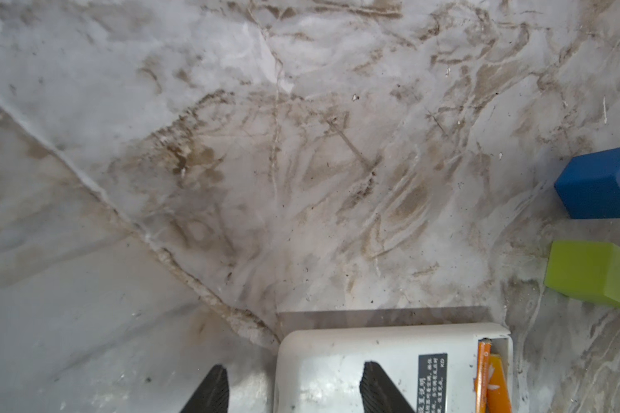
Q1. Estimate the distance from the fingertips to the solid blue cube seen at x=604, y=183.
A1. 8.3 inches

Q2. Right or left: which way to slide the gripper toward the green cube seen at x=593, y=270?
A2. right

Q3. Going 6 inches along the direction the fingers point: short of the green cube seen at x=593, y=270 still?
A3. no

